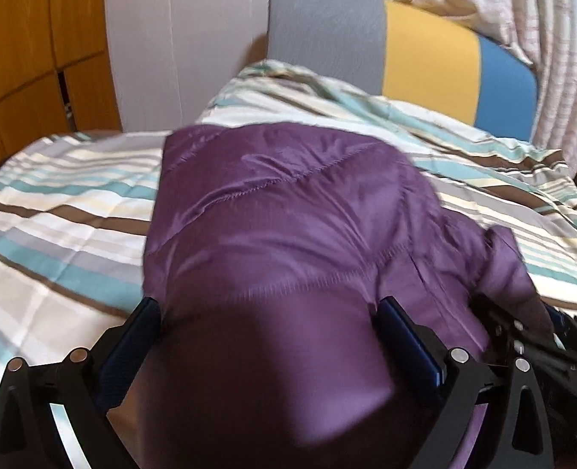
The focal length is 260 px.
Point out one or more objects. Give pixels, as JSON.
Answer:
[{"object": "striped bedspread", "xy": [34, 233]}]

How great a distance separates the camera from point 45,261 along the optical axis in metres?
0.172

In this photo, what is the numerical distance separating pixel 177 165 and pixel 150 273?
7.4 centimetres

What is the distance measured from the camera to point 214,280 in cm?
10.2

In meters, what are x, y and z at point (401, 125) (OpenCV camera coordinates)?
(0.323, -0.303, 0.651)

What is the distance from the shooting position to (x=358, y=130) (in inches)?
16.57

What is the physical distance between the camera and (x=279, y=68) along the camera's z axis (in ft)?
2.115

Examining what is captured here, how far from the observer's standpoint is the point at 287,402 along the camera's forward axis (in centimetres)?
7.0

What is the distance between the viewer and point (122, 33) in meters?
0.812

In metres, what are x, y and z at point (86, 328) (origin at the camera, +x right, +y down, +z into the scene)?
(-0.143, 0.069, 0.139)

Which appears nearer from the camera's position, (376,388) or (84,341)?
(376,388)

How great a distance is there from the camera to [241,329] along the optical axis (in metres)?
0.088

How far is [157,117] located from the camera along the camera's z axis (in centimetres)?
116.4

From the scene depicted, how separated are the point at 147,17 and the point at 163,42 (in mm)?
168

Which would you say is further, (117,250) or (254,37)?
(254,37)

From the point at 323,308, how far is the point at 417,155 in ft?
1.332

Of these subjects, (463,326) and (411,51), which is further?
(411,51)

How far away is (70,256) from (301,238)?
21.7 centimetres
